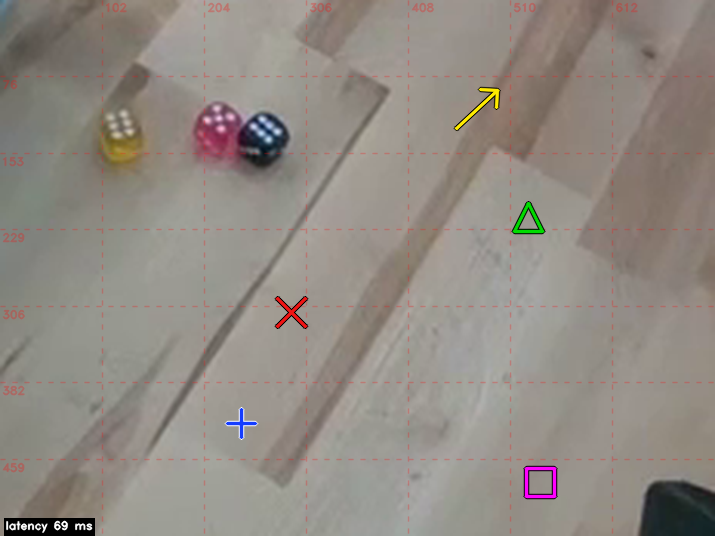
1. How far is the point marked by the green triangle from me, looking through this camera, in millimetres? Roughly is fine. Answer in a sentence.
Its depth is about 382 mm.
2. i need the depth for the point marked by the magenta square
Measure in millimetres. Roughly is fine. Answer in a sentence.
Its depth is about 339 mm.
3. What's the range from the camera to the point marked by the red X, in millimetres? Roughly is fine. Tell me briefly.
Roughly 348 mm from the viewpoint.
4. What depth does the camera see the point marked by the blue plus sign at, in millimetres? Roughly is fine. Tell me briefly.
Around 327 mm.
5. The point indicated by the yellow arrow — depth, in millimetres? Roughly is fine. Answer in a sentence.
It's roughly 404 mm from the lens.
